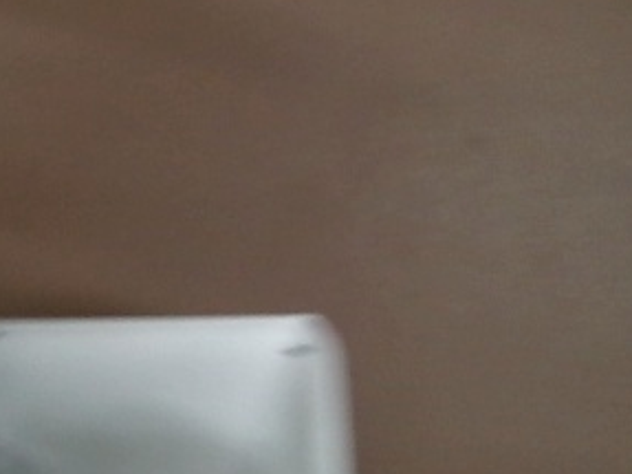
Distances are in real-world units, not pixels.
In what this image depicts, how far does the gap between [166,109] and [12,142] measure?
0.089 meters

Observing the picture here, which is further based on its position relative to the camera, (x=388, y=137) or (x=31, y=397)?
(x=388, y=137)

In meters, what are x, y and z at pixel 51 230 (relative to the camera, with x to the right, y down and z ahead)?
(-0.146, -0.003, 0.455)

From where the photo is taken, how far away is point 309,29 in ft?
1.511

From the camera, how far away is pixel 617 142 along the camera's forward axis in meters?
0.465

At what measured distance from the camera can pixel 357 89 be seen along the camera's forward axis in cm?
46.1

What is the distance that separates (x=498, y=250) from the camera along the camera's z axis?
46.2cm

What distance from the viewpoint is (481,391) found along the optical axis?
1.514 feet

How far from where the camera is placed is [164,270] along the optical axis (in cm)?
45.7

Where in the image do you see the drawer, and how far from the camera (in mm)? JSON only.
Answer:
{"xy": [190, 424], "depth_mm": 256}

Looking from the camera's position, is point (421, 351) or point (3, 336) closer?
point (3, 336)

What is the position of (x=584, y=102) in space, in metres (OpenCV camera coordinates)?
(0.136, -0.070, 0.464)

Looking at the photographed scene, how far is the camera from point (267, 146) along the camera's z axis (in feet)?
1.507

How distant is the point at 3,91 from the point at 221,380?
0.277m

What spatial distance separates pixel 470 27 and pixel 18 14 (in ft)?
0.808

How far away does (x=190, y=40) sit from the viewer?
0.458 metres

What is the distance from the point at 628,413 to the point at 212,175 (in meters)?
0.244
